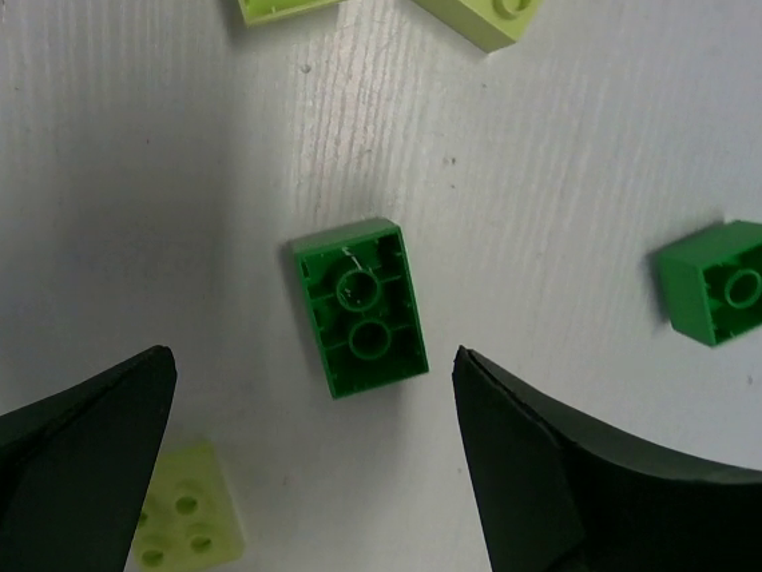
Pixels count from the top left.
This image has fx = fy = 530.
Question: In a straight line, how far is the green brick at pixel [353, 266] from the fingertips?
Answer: roughly 1.2 inches

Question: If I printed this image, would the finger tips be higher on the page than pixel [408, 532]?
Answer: Yes.

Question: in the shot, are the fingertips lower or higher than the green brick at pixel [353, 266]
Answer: The fingertips are lower in the shot.

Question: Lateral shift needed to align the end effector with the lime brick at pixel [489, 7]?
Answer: Maybe 1.9 inches to the right.

